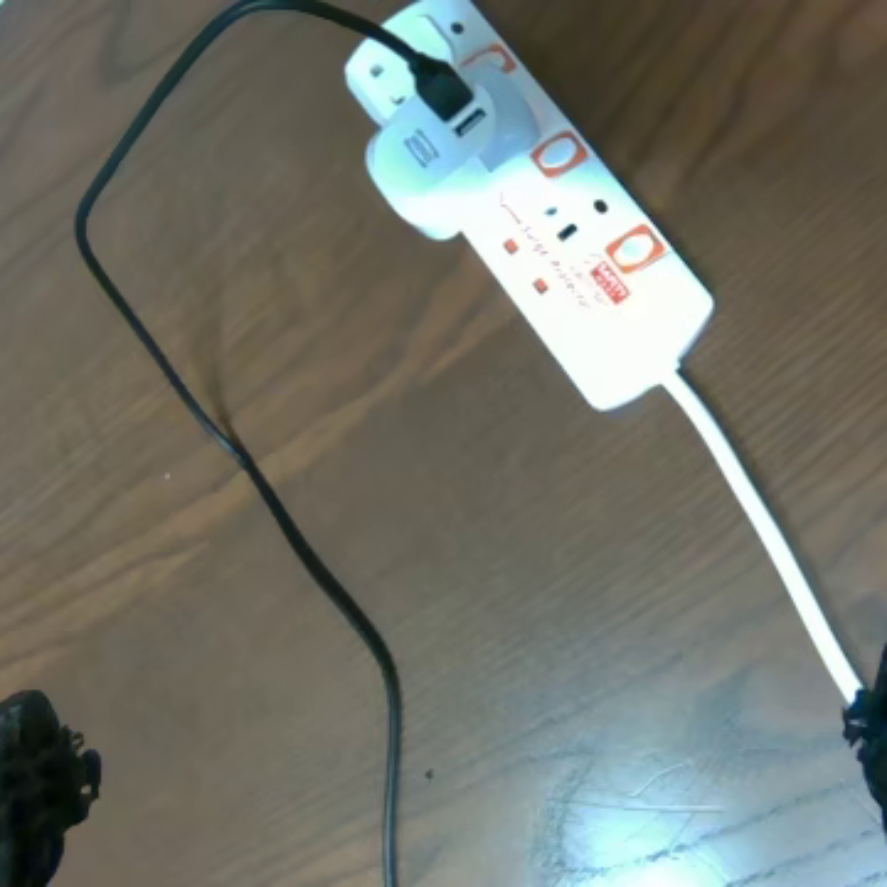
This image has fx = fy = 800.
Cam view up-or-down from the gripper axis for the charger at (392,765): down
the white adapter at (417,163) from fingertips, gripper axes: left by 0 in / up by 2 in / forward by 11 in
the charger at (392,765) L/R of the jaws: left
